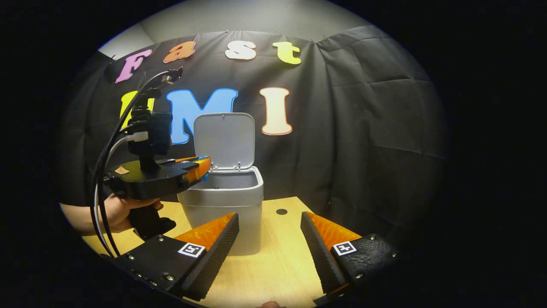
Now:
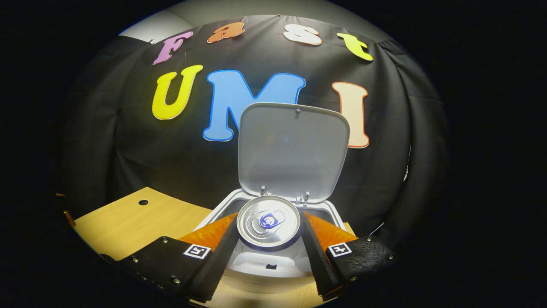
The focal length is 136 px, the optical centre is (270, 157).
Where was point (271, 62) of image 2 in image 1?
[213, 79]
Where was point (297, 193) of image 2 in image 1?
[233, 164]
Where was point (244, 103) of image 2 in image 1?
[194, 115]
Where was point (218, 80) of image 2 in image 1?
[174, 98]
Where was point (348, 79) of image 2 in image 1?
[274, 84]
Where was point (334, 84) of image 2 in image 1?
[261, 90]
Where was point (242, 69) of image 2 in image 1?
[192, 88]
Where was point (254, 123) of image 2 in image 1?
[200, 128]
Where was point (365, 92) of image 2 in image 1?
[287, 92]
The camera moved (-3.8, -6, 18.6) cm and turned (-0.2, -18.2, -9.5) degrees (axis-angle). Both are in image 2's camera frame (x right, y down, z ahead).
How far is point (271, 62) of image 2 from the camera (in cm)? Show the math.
Same point in image 1: (213, 79)
Lens distortion: too large to triangulate
Depth by eye ≈ 39.8 cm
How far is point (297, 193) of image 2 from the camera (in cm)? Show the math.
Same point in image 1: (233, 164)
Lens distortion: too large to triangulate
Depth by eye ≈ 25.9 cm
